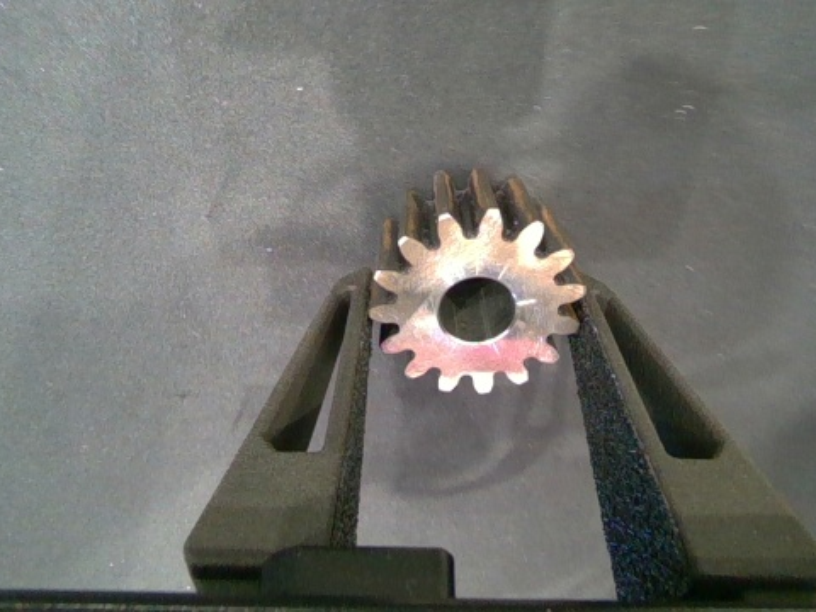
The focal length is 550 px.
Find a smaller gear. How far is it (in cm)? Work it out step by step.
Pixel: (476, 311)
Edges: (408, 206), (524, 365)
Apparent span = √((524 - 408)² + (365 - 206)²) = 197 px
Real span ≈ 4.1 cm
Depth = focal length · real span / apparent span = 550 · 4.1 / 197 = 11.4 cm
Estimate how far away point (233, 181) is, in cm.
11.9
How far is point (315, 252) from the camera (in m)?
0.13
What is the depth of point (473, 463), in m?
0.17
